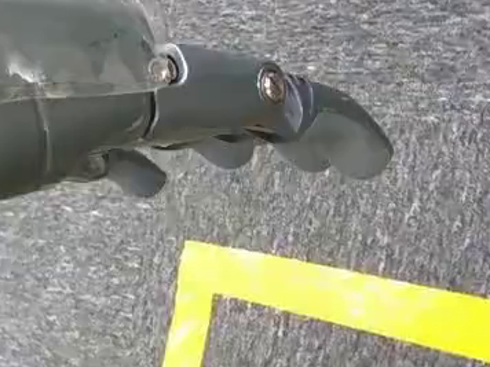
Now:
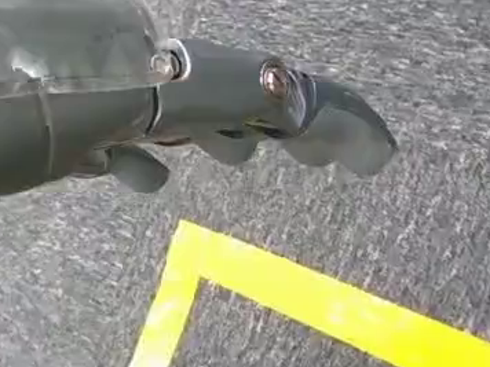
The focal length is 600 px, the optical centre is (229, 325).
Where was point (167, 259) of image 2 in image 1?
[177, 282]
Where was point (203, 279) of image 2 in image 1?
[216, 295]
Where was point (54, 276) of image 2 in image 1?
[68, 320]
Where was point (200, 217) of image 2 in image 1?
[204, 235]
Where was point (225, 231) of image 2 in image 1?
[231, 244]
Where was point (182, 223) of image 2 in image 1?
[187, 243]
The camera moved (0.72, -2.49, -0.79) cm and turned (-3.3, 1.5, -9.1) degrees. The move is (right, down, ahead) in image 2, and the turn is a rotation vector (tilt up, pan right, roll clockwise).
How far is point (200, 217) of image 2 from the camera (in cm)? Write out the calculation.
In image 1: (204, 235)
Lens distortion: small
With the camera's turn undone = (204, 235) rotated by (3.3, -1.5, 9.1) degrees = (205, 195)
Parallax in y = 195 − 217 = -22 px
Pixels from centre = 195 − 325 = -130 px
Depth = (focal length × move down − pixels from centre × move ahead) / parallax = (600 × (-2.49) − (-130) × (-0.79)) / (-22) = (-1494 − 102.7) / (-22) = -1596.7 / (-22) = 72.6 cm
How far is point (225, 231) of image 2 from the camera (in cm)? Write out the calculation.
In image 1: (231, 244)
Lens distortion: small
With the camera's turn undone = (231, 244) rotated by (3.3, -1.5, 9.1) degrees = (231, 209)
Parallax in y = 209 − 231 = -22 px
Pixels from centre = 209 − 325 = -116 px
Depth = (focal length × move down − pixels from centre × move ahead) / parallax = (600 × (-2.49) − (-116) × (-0.79)) / (-22) = (-1494 − 91.64) / (-22) = -1585.64 / (-22) = 72.1 cm
